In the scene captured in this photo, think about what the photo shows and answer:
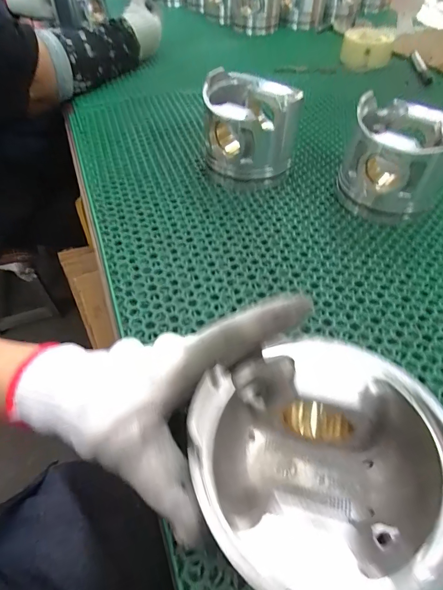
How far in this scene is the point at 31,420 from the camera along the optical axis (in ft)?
0.643

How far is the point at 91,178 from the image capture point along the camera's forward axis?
1.475ft

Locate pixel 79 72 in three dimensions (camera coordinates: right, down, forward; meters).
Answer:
(-0.227, -0.355, 0.560)

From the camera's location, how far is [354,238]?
37.4cm

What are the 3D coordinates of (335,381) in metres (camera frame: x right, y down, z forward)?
(0.058, 0.044, 0.179)

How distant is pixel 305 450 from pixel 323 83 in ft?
2.229

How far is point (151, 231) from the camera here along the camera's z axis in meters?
0.382

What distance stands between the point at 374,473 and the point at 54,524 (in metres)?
0.317

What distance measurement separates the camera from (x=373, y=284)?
333 mm

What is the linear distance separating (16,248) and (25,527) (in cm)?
65.0

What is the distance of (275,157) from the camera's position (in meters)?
0.402

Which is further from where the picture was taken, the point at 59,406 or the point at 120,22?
the point at 120,22

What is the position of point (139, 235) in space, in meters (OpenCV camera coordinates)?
(-0.088, -0.064, 0.377)

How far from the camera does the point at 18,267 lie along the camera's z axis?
863mm

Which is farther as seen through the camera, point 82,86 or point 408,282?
point 82,86

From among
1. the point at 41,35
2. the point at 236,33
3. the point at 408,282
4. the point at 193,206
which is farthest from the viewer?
the point at 236,33

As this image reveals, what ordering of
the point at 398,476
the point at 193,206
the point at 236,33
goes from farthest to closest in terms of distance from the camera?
the point at 236,33, the point at 193,206, the point at 398,476

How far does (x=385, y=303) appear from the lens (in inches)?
12.55

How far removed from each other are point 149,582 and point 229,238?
33.7cm

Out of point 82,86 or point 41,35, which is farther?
point 82,86

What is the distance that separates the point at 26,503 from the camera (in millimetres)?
368

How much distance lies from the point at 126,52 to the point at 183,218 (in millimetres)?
416

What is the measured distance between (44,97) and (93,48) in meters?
0.109
